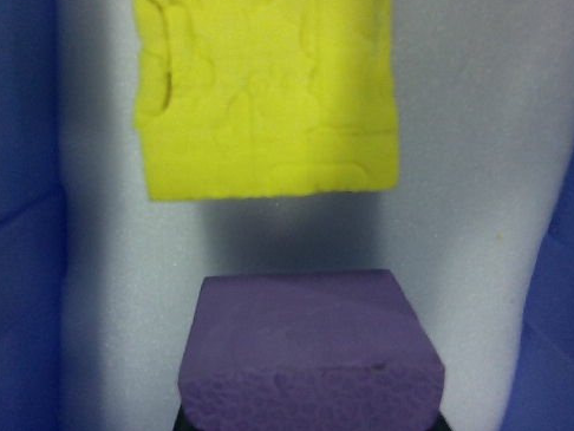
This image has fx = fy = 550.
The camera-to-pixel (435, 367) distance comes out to 13 cm.
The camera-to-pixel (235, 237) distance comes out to 22 cm.
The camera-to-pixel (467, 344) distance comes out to 23 cm.
